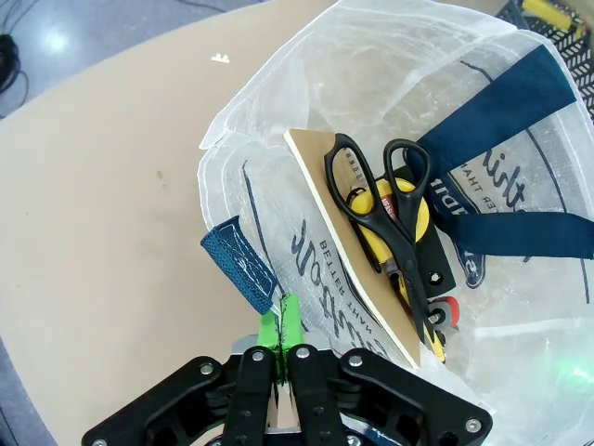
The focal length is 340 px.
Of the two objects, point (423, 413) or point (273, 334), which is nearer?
point (423, 413)

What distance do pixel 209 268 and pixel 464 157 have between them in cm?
26.6

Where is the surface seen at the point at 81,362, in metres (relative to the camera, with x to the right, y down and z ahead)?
(-0.265, 0.166, 0.332)

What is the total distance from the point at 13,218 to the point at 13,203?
0.062 feet

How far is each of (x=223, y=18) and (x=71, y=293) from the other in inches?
14.86

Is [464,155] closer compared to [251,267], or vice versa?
[251,267]

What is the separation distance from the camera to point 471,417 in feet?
0.234

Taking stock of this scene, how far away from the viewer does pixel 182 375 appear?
93 mm

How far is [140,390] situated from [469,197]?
39.5cm

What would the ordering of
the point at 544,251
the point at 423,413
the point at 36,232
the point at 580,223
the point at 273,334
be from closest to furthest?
the point at 423,413
the point at 273,334
the point at 580,223
the point at 544,251
the point at 36,232

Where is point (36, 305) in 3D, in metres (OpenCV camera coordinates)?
(-0.327, 0.097, 0.325)

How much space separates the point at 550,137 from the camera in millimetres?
143

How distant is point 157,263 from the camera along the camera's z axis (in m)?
0.342

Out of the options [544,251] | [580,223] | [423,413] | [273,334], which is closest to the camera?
[423,413]

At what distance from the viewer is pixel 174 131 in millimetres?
344

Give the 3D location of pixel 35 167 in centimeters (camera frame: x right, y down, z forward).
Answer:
(-32.4, -7.5, 32.5)

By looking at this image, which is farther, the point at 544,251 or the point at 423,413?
the point at 544,251

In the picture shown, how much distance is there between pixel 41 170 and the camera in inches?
12.82

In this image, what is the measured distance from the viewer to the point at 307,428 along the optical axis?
0.234ft

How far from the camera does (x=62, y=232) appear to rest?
0.330 m

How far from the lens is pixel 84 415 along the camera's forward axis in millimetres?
331

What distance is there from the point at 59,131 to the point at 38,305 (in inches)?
8.55

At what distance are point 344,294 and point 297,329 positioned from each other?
80 millimetres
